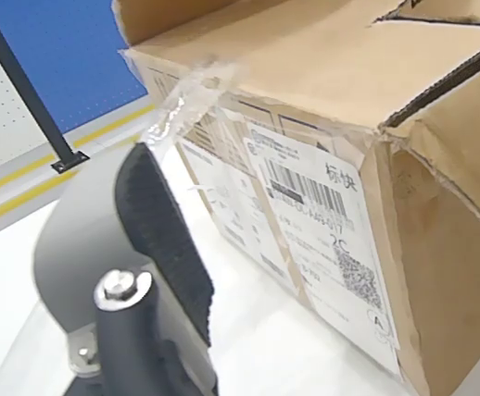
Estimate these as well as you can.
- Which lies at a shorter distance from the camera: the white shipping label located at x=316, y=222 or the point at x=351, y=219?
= point at x=351, y=219
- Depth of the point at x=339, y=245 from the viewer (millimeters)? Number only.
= 191
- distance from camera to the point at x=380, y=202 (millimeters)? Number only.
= 147
